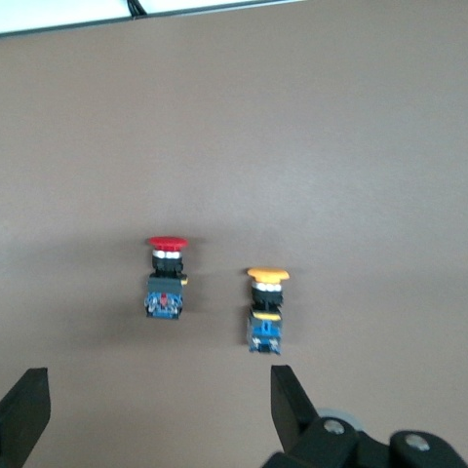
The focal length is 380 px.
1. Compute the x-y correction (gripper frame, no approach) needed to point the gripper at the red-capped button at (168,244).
left: 0.1 in, up: 1.1 in
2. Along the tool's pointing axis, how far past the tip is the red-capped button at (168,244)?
7.9 in
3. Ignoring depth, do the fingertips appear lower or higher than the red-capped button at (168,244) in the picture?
lower
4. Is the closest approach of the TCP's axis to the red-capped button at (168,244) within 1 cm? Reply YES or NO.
NO
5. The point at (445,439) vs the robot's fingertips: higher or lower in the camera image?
lower
